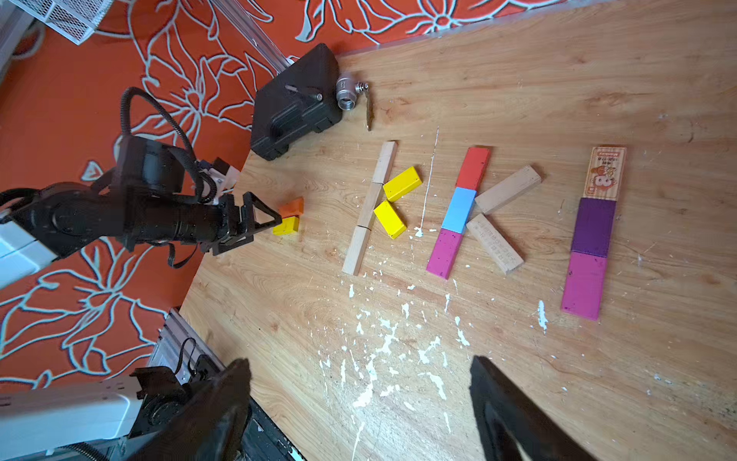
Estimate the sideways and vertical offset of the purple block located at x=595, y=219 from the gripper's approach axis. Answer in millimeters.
253 millimeters to the right, then 33 millimeters down.

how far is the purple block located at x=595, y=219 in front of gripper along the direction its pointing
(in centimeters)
19 centimeters.

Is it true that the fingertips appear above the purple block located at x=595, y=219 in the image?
No.

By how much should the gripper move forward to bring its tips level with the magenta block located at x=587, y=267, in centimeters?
16 centimeters.

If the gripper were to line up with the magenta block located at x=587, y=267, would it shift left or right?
Right.

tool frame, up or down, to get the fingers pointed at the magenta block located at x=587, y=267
Down.

